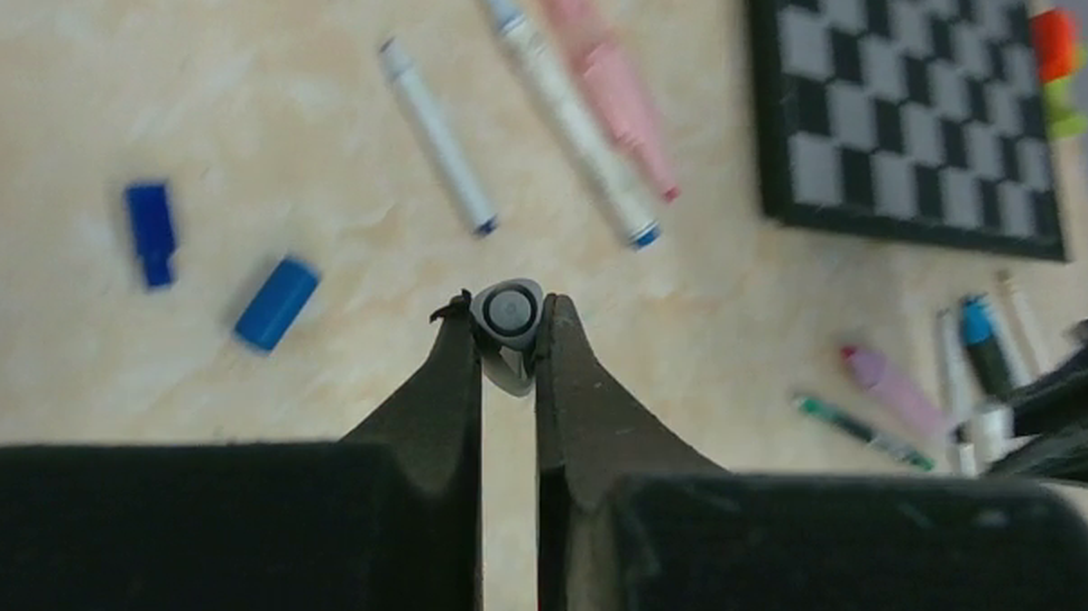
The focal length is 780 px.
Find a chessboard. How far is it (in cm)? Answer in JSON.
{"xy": [901, 121], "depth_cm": 46.5}
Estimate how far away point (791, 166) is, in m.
0.401
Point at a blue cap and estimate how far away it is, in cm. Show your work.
Position in the image: (289, 285)
Opposite edges: (248, 344), (306, 263)
Size in pixels = √((306 - 248)² + (344 - 263)²) = 100 px
Physical size ≈ 3.2 cm
Depth = focal length · physical size / size in pixels = 780 · 3.2 / 100 = 25.0 cm
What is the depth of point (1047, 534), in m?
0.032
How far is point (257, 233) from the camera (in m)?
0.269
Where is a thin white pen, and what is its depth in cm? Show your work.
Position in the image: (428, 121)
Opposite edges: (386, 42), (488, 231)
Size in pixels = √((488 - 386)² + (231 - 42)²) = 215 px
Physical size ≈ 8.5 cm
Depth = focal length · physical size / size in pixels = 780 · 8.5 / 215 = 30.8 cm
